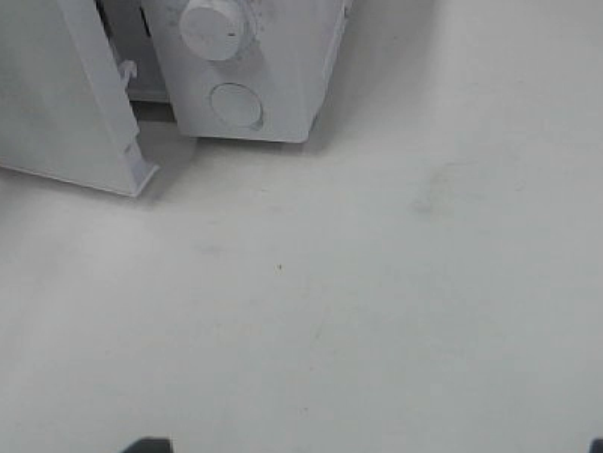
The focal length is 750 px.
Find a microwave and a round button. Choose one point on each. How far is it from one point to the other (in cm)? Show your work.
Microwave: pixel (29, 59), depth ≈ 42.5 cm
Round button: pixel (217, 29), depth ≈ 44.1 cm
Gap across the image ≈ 10.4 cm
Depth gap = 44.1 - 42.5 = 1.6 cm
Distance = sqrt(gap across the image^2 + depth gap^2) = sqrt(10.4^2 + 1.6^2) = 10.5 cm
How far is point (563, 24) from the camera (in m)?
0.635
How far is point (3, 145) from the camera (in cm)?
49.8
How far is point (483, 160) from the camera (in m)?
0.527
